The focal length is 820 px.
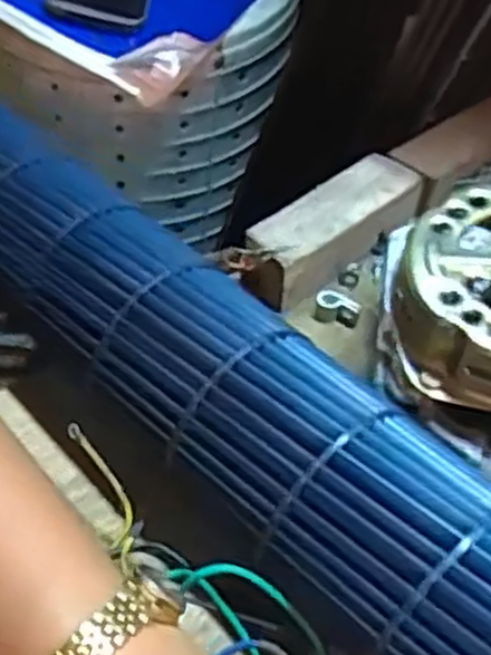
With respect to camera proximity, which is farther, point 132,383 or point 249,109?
point 249,109

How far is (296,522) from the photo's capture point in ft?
1.015

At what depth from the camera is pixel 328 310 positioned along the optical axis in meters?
0.485

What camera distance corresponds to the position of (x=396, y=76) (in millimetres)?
643

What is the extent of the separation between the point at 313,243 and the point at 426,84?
8.49 inches

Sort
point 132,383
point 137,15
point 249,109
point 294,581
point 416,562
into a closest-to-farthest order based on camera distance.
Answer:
1. point 416,562
2. point 294,581
3. point 132,383
4. point 137,15
5. point 249,109

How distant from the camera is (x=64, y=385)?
17.67 inches

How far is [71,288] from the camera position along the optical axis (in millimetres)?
383

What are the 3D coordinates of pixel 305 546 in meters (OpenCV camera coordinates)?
(0.022, 0.082, 0.307)

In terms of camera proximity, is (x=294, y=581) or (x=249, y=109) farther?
(x=249, y=109)

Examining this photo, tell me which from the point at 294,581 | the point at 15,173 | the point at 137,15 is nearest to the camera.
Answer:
the point at 294,581

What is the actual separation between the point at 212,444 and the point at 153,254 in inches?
3.90

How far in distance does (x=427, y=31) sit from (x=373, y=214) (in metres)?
0.165

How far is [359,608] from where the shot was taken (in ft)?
0.965

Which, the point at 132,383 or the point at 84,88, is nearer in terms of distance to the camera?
the point at 132,383

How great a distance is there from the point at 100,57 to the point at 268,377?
1.257 feet

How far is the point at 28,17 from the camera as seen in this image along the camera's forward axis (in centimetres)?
63.0

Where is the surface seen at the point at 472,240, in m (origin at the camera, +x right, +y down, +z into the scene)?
(0.101, -0.038, 0.386)

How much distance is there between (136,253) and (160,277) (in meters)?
0.021

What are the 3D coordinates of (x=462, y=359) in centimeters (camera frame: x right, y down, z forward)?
(9.0, 1.4, 35.5)

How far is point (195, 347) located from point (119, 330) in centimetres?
4.0

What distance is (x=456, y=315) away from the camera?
358mm

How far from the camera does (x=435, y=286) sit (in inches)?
14.40
